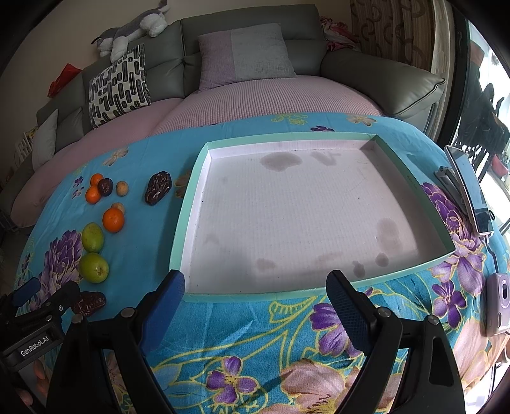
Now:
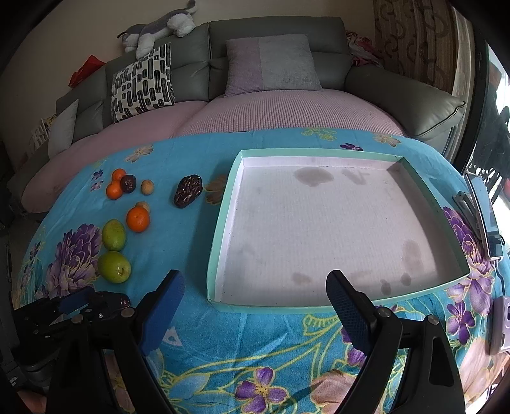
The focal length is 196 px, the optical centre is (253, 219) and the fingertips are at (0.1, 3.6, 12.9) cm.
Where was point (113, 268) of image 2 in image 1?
[92, 268]
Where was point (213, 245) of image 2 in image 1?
[175, 237]
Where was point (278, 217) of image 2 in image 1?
[242, 205]
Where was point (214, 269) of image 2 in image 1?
[178, 261]
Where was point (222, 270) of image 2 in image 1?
[187, 261]
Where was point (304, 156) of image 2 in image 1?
[271, 142]
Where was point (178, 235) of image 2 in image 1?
[149, 231]
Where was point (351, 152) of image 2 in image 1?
[321, 133]
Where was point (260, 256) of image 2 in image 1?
[224, 245]
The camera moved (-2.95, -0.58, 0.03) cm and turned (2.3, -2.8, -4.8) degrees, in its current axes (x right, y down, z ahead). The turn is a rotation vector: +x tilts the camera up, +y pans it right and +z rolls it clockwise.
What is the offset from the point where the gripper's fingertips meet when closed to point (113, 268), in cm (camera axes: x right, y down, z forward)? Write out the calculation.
Same point in image 1: (92, 268)
Lens distortion: too large to triangulate
Depth by eye ≈ 17.5 cm
Right of the camera ≈ -16.0 cm
Down from the camera ≈ 5.6 cm
Offset = (right, down, depth) - fingertips = (-16.0, 5.6, 17.5) - (0.1, 3.6, 12.9) = (-16.1, 2.0, 4.6) cm
If I closed now, would that point be between the fingertips? no
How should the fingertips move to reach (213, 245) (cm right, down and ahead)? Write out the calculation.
Same point in image 1: (175, 237)
Lens distortion: too large to triangulate
Depth by eye ≈ 17.7 cm
Right of the camera = (x - centre x) × depth / focal length = (213 - 253) × 17.7 / 196 = -3.6 cm
Down from the camera = (y - centre y) × depth / focal length = (245 - 219) × 17.7 / 196 = 2.3 cm
Offset = (right, down, depth) - fingertips = (-3.6, 2.3, 17.7) - (0.1, 3.6, 12.9) = (-3.7, -1.3, 4.8) cm
If I closed now, would that point be between the fingertips? no
